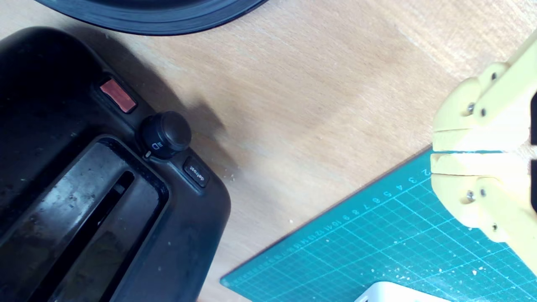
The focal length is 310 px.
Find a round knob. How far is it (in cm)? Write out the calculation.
Pixel: (166, 133)
Endpoints: (145, 146), (186, 121)
Span in pixels = √((186 - 145)² + (146 - 121)²) = 48 px
Physical span ≈ 4.0 cm
Depth = focal length · physical span / span in pixels = 310 · 4.0 / 48 = 25.8 cm
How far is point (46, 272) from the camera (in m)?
0.175
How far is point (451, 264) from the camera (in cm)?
36.8
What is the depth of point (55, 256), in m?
0.181
